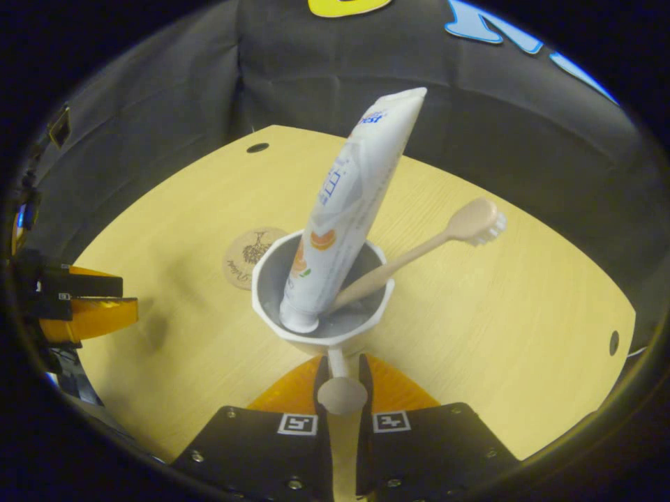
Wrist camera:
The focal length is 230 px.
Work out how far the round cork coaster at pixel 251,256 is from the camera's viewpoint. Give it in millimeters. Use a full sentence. The z-distance from the camera to the round cork coaster at pixel 251,256 is 262 mm.
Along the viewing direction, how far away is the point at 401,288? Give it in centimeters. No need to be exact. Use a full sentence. The point at 401,288 has a depth from the camera of 23 cm.
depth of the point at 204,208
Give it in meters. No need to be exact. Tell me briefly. The point at 204,208 is at a depth of 0.34 m.
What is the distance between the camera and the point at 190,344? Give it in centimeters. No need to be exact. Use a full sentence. The range from the camera to the point at 190,344 is 19 cm.
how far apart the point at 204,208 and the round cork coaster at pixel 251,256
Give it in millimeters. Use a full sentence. The Euclidean distance from the point at 204,208 to the round cork coaster at pixel 251,256 measures 177 mm.
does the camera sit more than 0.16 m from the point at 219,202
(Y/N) Y
